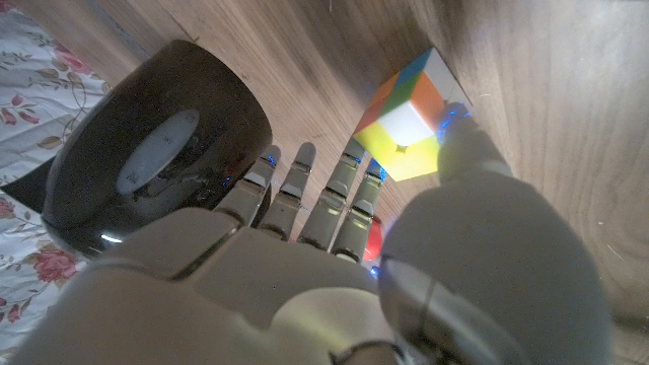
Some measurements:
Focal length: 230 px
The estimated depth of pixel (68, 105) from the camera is 0.432m.
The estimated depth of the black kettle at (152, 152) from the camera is 0.199m.
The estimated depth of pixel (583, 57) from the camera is 0.110m.
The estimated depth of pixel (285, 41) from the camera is 0.182m.
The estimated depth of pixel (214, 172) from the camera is 0.241m.
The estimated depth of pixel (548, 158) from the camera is 0.154m.
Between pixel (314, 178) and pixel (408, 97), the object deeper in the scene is pixel (314, 178).
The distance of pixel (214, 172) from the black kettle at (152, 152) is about 0.055m.
